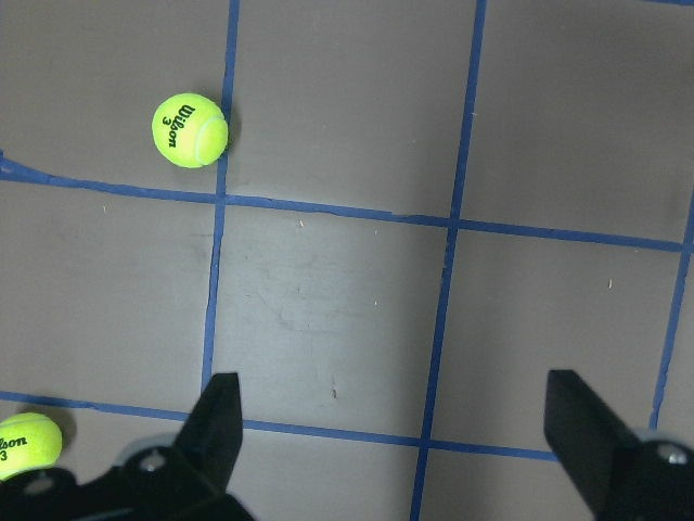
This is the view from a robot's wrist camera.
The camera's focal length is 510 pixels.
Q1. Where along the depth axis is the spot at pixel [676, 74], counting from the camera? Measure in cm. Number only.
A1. 49.5

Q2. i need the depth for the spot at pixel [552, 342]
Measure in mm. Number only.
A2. 529

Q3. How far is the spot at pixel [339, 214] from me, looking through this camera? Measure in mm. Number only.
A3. 516

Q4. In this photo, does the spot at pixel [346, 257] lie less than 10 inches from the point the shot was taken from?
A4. no

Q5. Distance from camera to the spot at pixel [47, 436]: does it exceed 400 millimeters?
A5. yes

